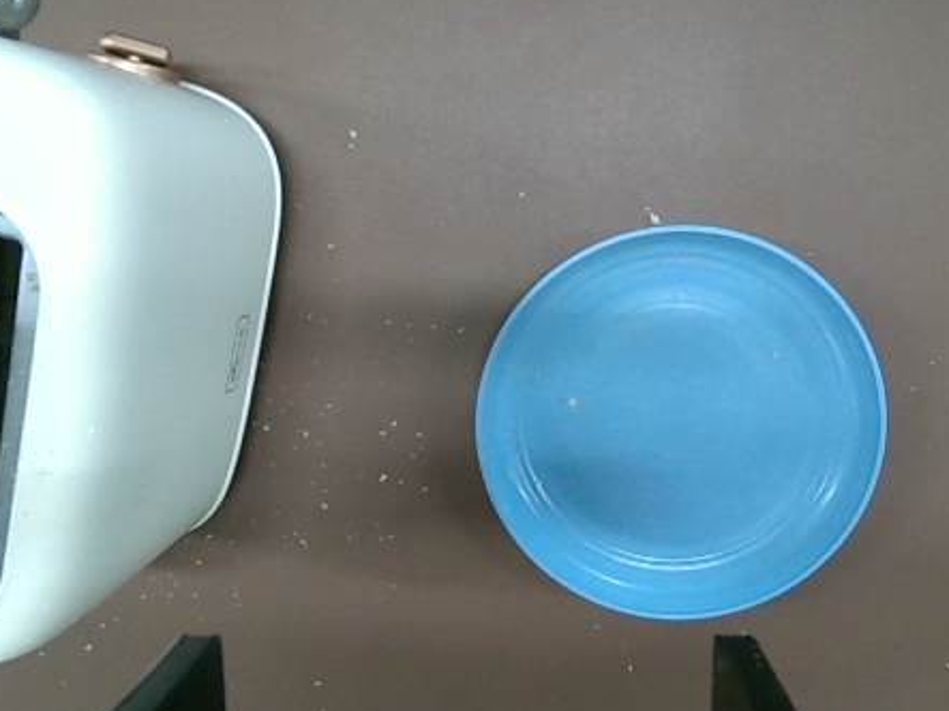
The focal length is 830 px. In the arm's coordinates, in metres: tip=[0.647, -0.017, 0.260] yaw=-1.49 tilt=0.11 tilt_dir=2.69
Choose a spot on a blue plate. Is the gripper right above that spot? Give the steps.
Blue plate: pixel (684, 405)
Spot straight below the gripper: (532, 368)
Gap right in the image ~ 0.077 m
Gap up in the image ~ -0.021 m
Image right, in the arm's axes = (cos(yaw), sin(yaw)) = (cos(-1.49), sin(-1.49)) = (0.081, -0.997)
Image up, in the arm's axes = (-sin(yaw), cos(yaw)) = (0.997, 0.081)
Move = gap right * image right + gap up * image up = 0.077 * (0.081, -0.997) + (-0.021) * (0.997, 0.081) = (-0.015, -0.078) m
Goal = tip + move = (0.647, -0.017) + (-0.015, -0.078) = (0.632, -0.095) m
Distance to move = sqrt((-0.015)**2 + (-0.078)**2) = 0.079 m
Lined up (within 0.02 m)? 0.079 >= 0.02, so no
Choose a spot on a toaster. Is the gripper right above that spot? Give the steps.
Toaster: pixel (76, 210)
Spot straight below the gripper: (532, 368)
Gap right in the image ~ -0.137 m
Gap up in the image ~ 0.086 m
Image right, in the arm's axes = (cos(yaw), sin(yaw)) = (cos(-1.49), sin(-1.49)) = (0.081, -0.997)
Image up, in the arm's axes = (-sin(yaw), cos(yaw)) = (0.997, 0.081)
Move = gap right * image right + gap up * image up = -0.137 * (0.081, -0.997) + 0.086 * (0.997, 0.081) = (0.075, 0.144) m
Goal = tip + move = (0.647, -0.017) + (0.075, 0.144) = (0.722, 0.127) m
Distance to move = sqrt(0.075**2 + 0.144**2) = 0.162 m
Lined up (within 0.02 m)? 0.162 >= 0.02, so no
